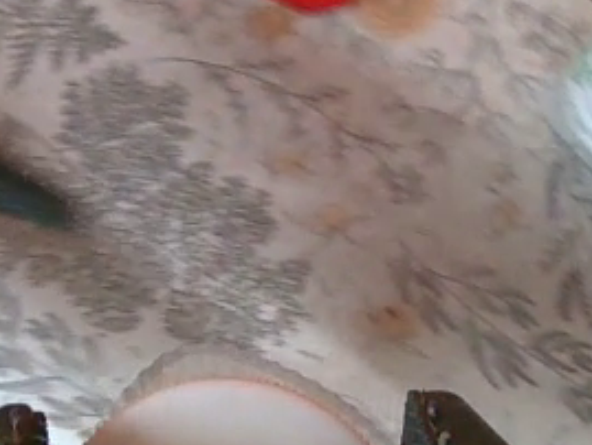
Question: Guess how far pixel (225,3) is from the lens. In cm, please.
Answer: 37.5

Question: If I'm looking through this camera, how far away is pixel (172,230)? In cm, please.
Answer: 34.3

Question: Figure out whether pixel (540,443) or pixel (159,1) is nearer the camera.
Answer: pixel (540,443)

Question: How far off is pixel (300,139) from whoever took this picture? In cm, please.
Answer: 35.7

Question: So how far away from us is pixel (507,188) in this picture? In cm, please.
Answer: 35.3

Question: How far is pixel (489,232) from me, looking through this camera? In cm, please.
Answer: 34.7

